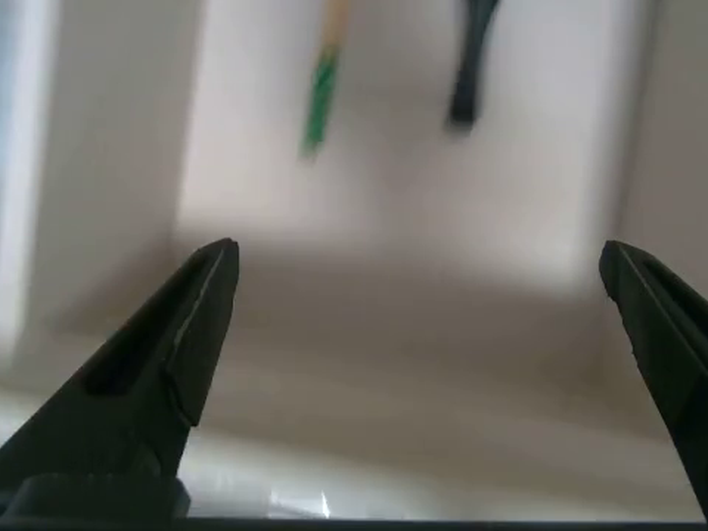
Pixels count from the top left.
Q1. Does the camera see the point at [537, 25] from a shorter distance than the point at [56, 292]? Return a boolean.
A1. false

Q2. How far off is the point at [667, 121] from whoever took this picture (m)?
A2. 0.31 m

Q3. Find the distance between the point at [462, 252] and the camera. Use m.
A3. 0.37 m

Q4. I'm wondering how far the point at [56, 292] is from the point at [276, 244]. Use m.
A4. 0.15 m

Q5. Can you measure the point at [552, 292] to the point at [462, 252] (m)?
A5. 0.08 m

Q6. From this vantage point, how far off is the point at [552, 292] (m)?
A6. 0.36 m

